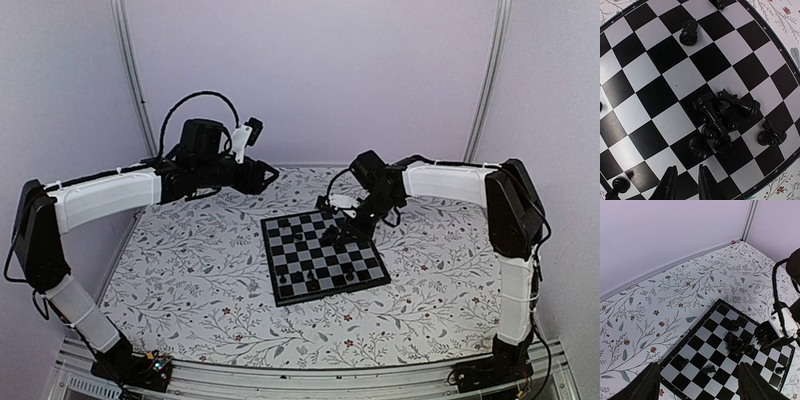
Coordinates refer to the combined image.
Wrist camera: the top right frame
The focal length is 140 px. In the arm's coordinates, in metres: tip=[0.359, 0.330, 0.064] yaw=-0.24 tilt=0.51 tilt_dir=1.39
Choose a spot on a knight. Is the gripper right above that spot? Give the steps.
Knight: pixel (688, 32)
Where the gripper would land: (688, 154)
Gap right in the picture ≈ 0.003 m
Gap up in the picture ≈ 0.116 m
Picture right, in the arm's axes = (cos(yaw), sin(yaw)) = (cos(-0.24), sin(-0.24)) = (0.971, -0.238)
Picture up, in the arm's axes = (-sin(yaw), cos(yaw)) = (0.238, 0.971)
Move = gap right * picture right + gap up * picture up = 0.003 * (0.971, -0.238) + 0.116 * (0.238, 0.971) = (0.031, 0.112) m
Goal = tip + move = (0.359, 0.330) + (0.031, 0.112) = (0.390, 0.442) m
Length of the move = sqrt(0.031^2 + 0.112^2) = 0.116 m
Lined up (within 0.02 m)? 0.116 >= 0.02, so no
